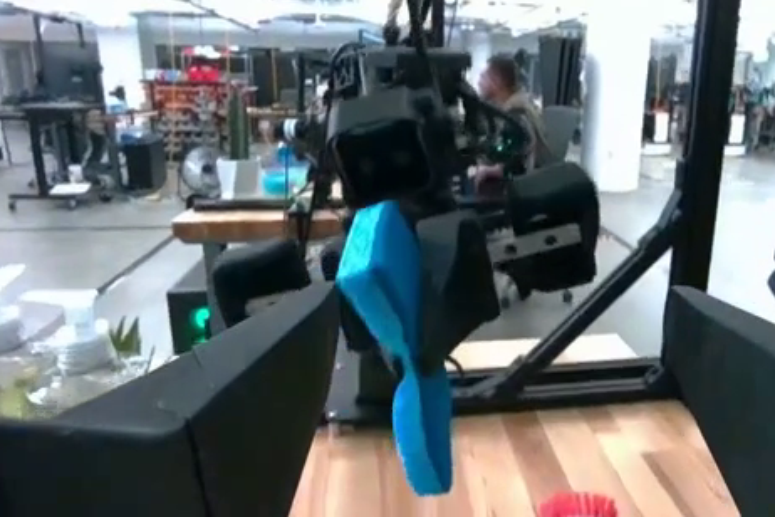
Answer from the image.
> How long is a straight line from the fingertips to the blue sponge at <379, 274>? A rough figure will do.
9 cm.
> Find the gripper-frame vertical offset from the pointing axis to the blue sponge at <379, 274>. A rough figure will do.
3 cm down.
